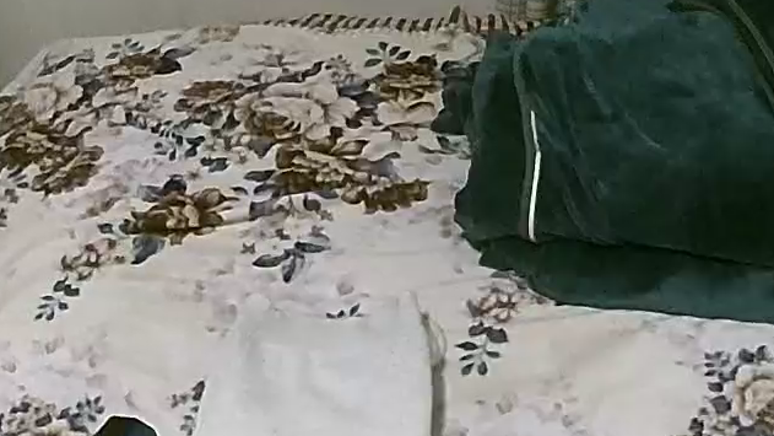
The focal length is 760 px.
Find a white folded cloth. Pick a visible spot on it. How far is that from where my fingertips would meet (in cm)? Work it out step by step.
Where the fingertips would meet: at (469, 414), depth: about 12.9 cm
White folded cloth: at (321, 413), depth: about 80.2 cm
Forward = object depth - fingertip depth = 80.2 - 12.9 = 67.3 cm
Right of the fingertips: about -15.6 cm
Down from the fingertips: about 19.1 cm
Total distance = sqrt(forward^2 + right^2 + down^2) = sqrt(67.3^2 + (-15.6)^2 + 19.1^2) = 71.7 cm
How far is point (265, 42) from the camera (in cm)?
154.6
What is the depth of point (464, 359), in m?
0.887
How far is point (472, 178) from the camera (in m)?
1.066
